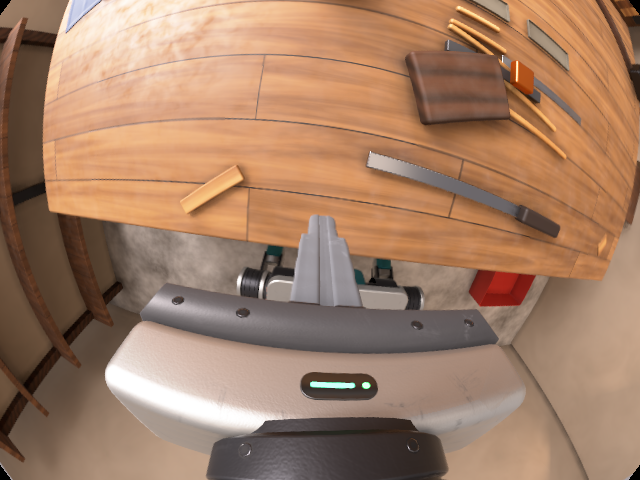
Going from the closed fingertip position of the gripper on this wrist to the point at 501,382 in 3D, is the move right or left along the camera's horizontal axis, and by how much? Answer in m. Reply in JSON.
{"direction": "right", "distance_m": 0.054}

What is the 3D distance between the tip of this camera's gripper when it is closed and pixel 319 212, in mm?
176

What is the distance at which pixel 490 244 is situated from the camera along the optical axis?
0.405 metres

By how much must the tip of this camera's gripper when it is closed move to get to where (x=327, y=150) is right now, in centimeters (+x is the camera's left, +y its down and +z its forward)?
(-1.1, -12.6, 13.3)

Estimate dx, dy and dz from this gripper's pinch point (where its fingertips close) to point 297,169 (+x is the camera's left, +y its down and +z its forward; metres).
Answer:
(0.036, -0.099, 0.145)

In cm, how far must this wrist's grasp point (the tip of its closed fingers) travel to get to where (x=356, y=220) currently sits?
18.9

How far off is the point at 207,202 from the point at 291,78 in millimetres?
246

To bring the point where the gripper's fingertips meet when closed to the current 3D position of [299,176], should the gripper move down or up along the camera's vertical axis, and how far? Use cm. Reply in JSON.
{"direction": "up", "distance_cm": 8.8}

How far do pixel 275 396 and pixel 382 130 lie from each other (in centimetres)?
36.4

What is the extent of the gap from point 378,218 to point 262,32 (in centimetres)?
36.6

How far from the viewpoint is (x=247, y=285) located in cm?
61.3

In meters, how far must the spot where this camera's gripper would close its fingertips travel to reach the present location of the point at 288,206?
0.182

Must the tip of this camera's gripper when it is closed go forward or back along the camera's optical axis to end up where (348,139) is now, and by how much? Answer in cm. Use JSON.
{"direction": "forward", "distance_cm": 12.6}

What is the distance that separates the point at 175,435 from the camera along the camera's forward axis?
0.043 meters

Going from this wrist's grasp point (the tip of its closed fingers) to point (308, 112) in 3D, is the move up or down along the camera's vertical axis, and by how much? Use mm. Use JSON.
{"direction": "up", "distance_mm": 180}

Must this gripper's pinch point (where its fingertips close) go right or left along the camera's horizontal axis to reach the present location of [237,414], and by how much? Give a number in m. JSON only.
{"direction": "left", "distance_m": 0.019}

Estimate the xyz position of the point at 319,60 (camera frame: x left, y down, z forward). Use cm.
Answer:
(0.1, -27.0, 28.3)

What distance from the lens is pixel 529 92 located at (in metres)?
0.236

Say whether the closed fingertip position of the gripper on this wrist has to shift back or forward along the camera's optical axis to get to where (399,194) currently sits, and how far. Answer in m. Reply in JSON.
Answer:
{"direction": "forward", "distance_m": 0.160}

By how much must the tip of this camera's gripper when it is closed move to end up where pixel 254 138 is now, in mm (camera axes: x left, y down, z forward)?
(102, -147, 124)
